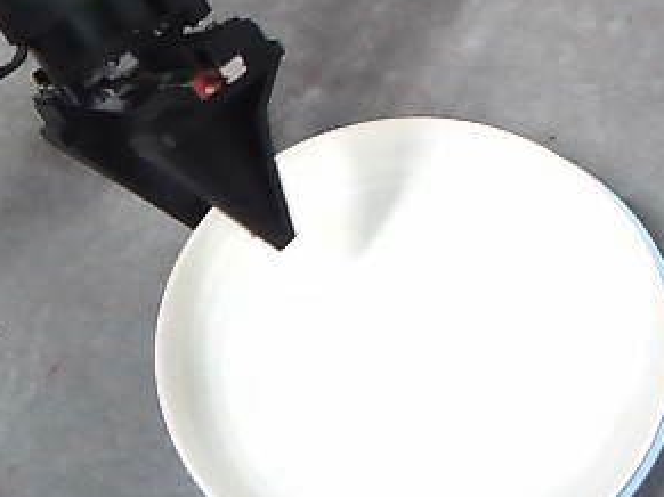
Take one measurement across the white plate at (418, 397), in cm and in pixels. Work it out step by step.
True size ≈ 20.9 cm
Edge pixels: (190, 241), (647, 469)
Size in the image = √((647 − 190)² + (469 − 241)²) = 511 px
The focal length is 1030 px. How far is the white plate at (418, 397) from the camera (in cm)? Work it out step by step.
Depth = focal length × true size ÷ size in the image = 1030 × 20.9 ÷ 511 = 42.1 cm
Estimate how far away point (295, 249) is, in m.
0.47
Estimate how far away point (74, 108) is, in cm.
36.8
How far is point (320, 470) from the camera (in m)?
0.41
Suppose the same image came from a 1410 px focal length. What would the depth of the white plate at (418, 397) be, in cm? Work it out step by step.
Depth = focal length × true size ÷ size in the image = 1410 × 20.9 ÷ 511 = 57.7 cm
